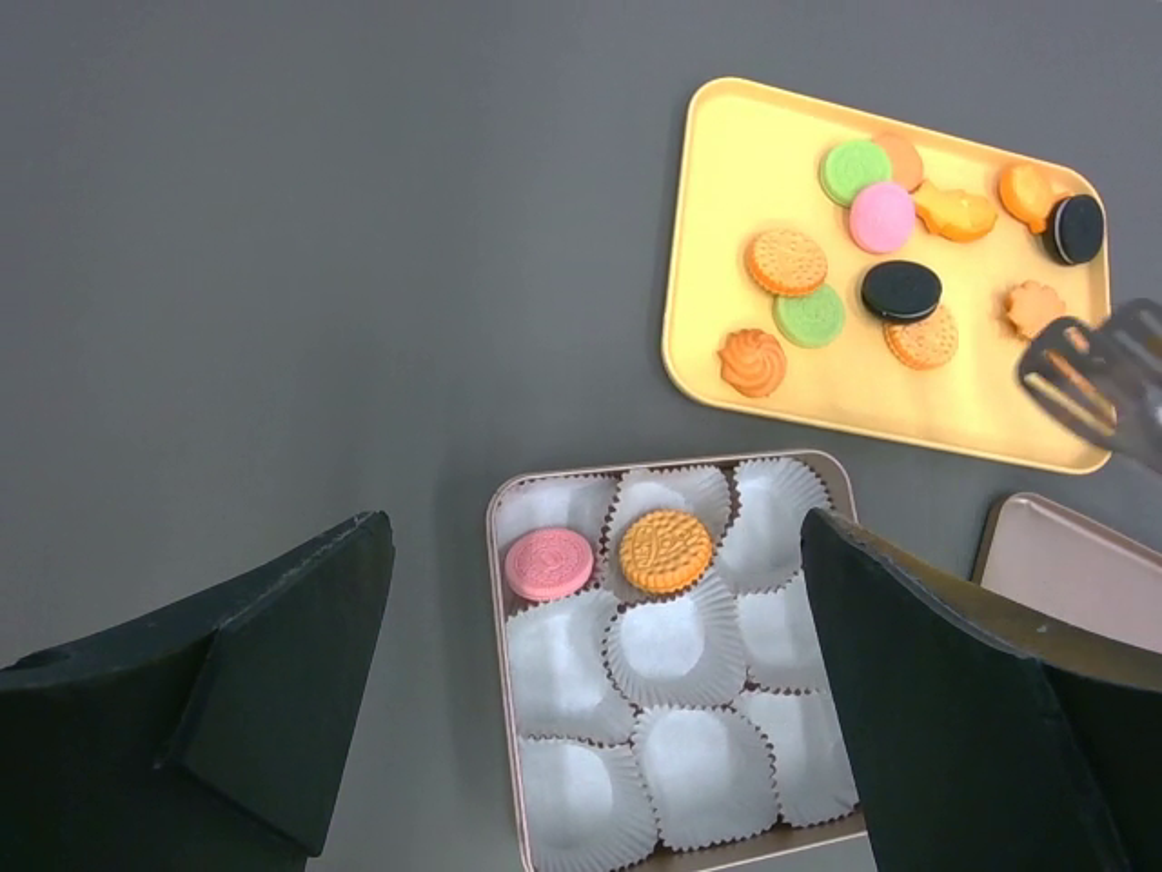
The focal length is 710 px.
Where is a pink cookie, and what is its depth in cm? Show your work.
Pixel: (549, 564)
Opposite edges: (507, 572), (593, 555)
Span in pixels = √((593 − 507)² + (572 − 555)²) = 88 px
Real span ≈ 4.4 cm
Distance from the camera = focal length × real span ÷ span in pixels = 710 × 4.4 ÷ 88 = 35.5 cm
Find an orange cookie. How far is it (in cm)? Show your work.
Pixel: (665, 551)
Opposite edges: (631, 584), (696, 518)
Span in pixels = √((696 − 631)² + (584 − 518)²) = 93 px
Real span ≈ 4.9 cm
Distance from the camera = focal length × real span ÷ span in pixels = 710 × 4.9 ÷ 93 = 37.4 cm
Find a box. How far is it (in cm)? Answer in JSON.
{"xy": [561, 669], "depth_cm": 36.4}
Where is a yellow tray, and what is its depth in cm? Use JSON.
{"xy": [763, 146], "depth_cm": 45.6}
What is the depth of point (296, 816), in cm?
10.4
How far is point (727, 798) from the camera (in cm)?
35.2
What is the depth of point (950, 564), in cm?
42.5
